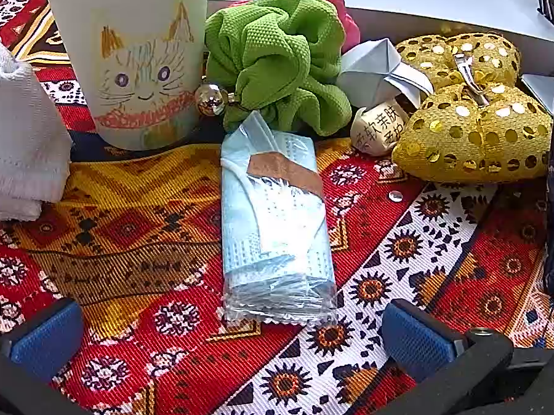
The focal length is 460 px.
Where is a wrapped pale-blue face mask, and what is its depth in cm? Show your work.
Pixel: (276, 225)
Opposite edges: (221, 220), (325, 218)
Span in pixels = √((325 − 221)² + (220 − 218)²) = 104 px
Actual span ≈ 3.9 cm
Depth = focal length × actual span / span in pixels = 460 × 3.9 / 104 = 17.2 cm
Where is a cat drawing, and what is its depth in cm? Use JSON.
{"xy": [144, 75], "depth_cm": 17.9}
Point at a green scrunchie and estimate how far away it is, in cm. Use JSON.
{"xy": [277, 65], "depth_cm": 18.1}
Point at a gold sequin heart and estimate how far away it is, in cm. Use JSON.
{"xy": [466, 113], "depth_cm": 17.7}
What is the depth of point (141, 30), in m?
0.161
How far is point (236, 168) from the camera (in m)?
0.180
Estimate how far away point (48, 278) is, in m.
0.159
